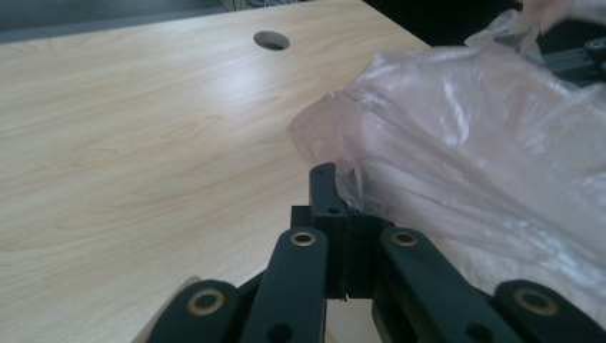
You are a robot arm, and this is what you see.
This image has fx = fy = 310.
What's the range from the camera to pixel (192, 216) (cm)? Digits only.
23.7
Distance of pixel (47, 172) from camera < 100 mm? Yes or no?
no
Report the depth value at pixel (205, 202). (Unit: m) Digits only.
0.248
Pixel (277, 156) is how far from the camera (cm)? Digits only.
29.4
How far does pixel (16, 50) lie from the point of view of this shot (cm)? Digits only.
31.4
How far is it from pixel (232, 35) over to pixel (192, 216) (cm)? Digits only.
27.9
